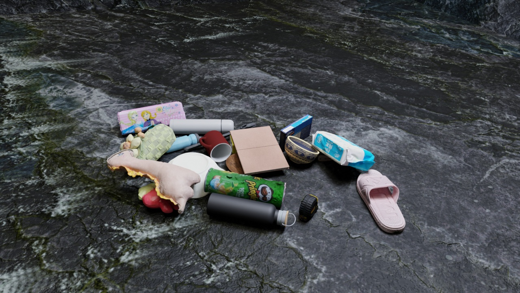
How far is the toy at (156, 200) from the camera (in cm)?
102.6
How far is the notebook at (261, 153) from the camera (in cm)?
120.0
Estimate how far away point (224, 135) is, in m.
1.273
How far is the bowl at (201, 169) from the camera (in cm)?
111.7
